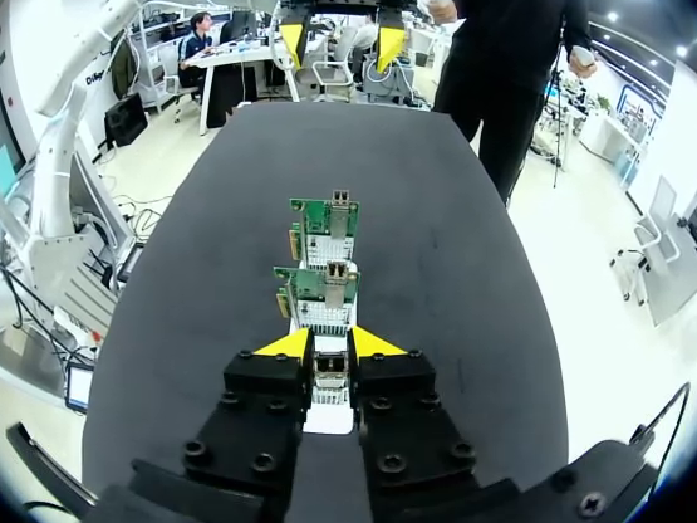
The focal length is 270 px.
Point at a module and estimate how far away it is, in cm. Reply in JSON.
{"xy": [322, 239], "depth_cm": 27.4}
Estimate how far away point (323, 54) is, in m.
2.139
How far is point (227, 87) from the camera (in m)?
2.063
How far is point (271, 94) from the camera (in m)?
2.798
